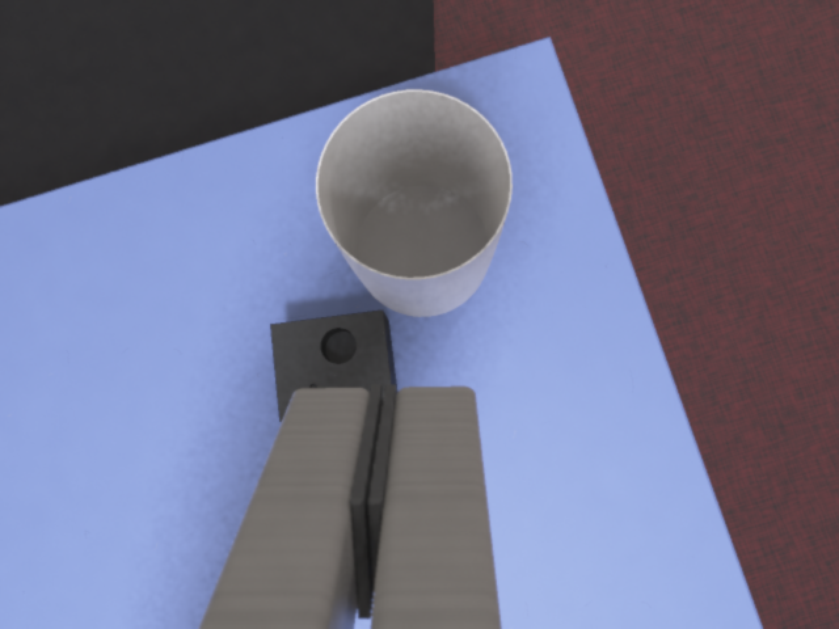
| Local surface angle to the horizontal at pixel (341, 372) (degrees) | 0 deg |
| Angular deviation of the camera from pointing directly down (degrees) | 8 deg |
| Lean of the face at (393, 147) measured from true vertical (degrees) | 1 deg |
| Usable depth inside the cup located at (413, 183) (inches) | 6 in |
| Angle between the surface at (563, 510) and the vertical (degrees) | 90 deg |
